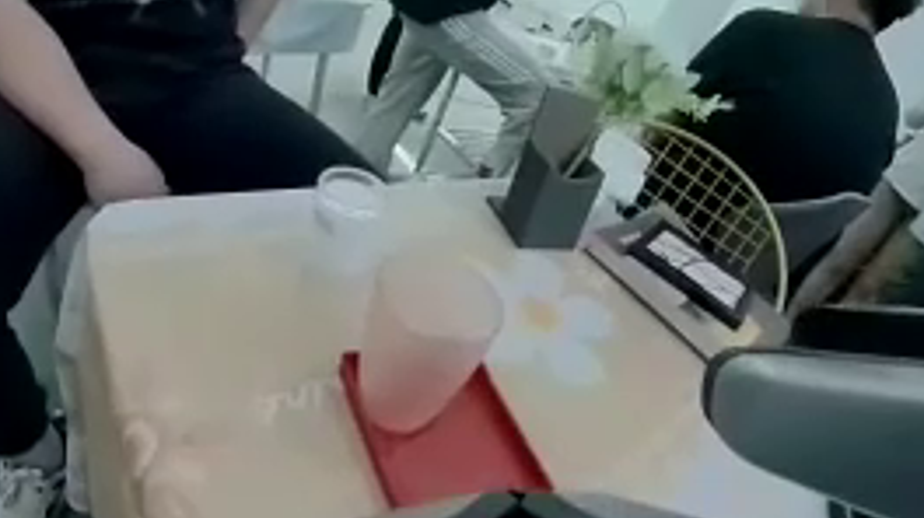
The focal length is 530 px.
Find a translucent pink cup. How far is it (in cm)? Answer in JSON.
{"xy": [428, 341], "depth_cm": 26.7}
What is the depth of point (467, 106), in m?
2.948
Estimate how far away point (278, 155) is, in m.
0.687
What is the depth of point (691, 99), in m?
0.576
